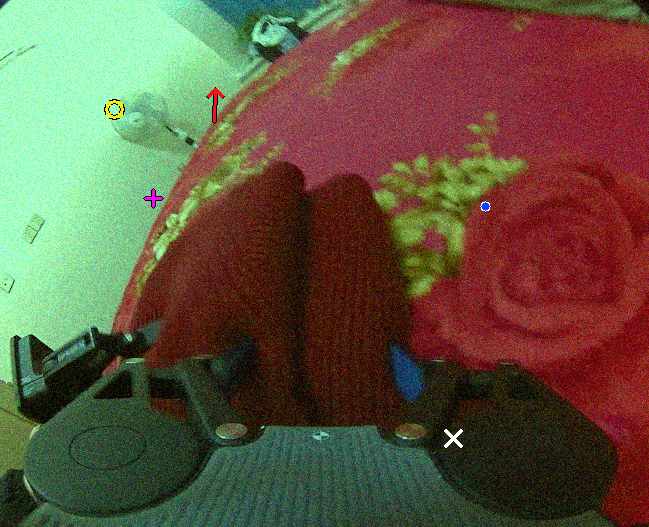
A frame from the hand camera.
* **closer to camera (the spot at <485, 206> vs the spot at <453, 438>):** The spot at <453, 438>.
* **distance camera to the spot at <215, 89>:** 5.9 feet.
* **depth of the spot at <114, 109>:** 5.0 feet.
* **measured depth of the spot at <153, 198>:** 6.2 feet.
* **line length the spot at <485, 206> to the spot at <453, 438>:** 0.6 feet.
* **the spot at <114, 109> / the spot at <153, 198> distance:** 2.4 feet.
